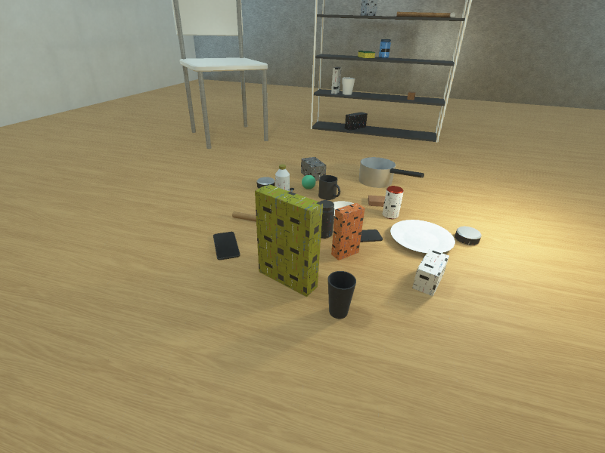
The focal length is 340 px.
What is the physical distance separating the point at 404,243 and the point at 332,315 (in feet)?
1.48

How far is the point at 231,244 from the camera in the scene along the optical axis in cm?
116.9

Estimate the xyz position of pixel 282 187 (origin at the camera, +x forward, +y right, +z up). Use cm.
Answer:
(150.0, -8.9, 17.4)

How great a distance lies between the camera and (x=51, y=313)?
2.905 feet

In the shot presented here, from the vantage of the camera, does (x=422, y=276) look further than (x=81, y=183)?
No

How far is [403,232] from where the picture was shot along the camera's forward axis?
1.27 m

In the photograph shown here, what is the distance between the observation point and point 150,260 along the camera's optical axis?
109.3 centimetres

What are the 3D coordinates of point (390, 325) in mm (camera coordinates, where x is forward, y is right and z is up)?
(882, 231, -261)

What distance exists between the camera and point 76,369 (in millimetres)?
748

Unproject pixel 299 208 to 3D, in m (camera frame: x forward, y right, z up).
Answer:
(0.836, -0.007, 0.046)

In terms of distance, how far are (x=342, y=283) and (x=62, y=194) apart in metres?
1.33

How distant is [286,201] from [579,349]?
2.673 ft

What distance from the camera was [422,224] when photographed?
1.31m

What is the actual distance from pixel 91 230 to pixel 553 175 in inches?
88.10

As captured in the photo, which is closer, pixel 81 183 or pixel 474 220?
pixel 474 220

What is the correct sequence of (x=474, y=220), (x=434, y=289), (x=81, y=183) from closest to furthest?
(x=434, y=289), (x=474, y=220), (x=81, y=183)

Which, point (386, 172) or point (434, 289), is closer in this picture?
point (434, 289)

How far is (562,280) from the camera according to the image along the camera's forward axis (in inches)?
41.79

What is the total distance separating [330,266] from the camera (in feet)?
3.57

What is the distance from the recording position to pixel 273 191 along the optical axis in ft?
2.98

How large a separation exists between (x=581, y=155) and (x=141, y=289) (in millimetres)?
2614

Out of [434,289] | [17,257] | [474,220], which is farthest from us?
[474,220]

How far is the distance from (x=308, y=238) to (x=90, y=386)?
579 mm
